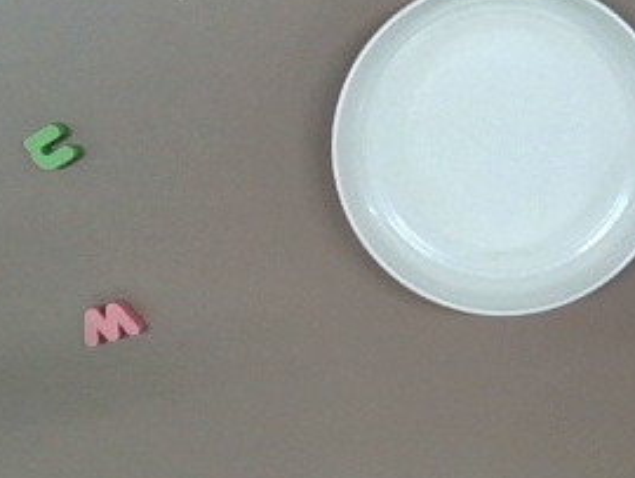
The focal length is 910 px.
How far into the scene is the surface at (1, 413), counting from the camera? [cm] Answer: About 63.6 centimeters
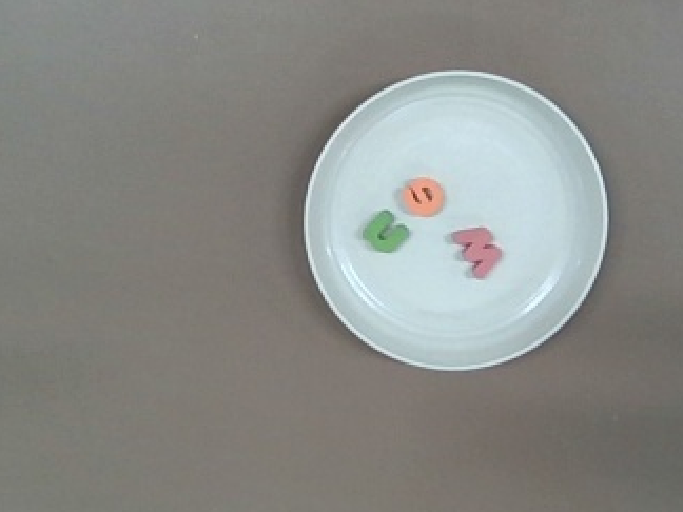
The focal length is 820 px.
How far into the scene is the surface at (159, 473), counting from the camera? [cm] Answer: About 60.3 centimeters
